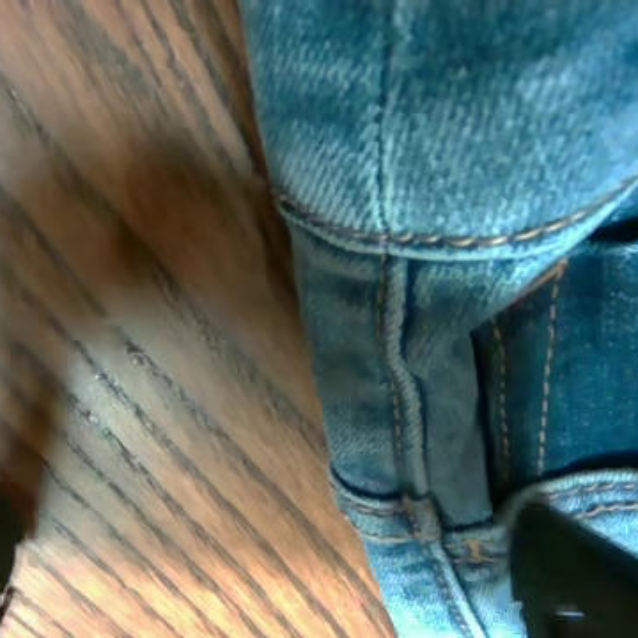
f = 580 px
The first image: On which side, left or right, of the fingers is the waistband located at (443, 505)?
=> right
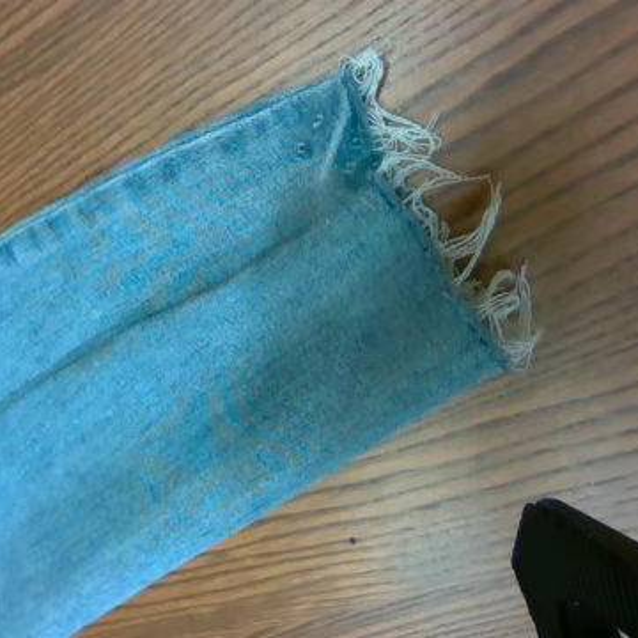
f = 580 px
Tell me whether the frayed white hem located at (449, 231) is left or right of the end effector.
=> right
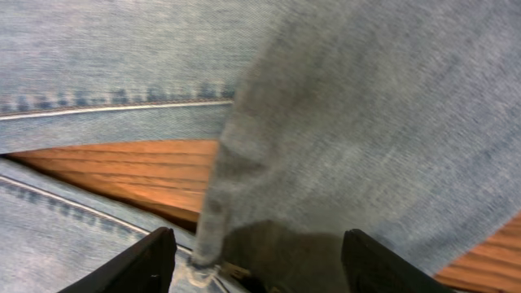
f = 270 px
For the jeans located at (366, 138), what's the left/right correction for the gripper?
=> right by 6.0 centimetres
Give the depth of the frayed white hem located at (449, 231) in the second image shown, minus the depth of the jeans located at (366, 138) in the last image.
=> 5.8 centimetres
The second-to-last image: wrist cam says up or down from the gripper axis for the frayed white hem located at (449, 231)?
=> up
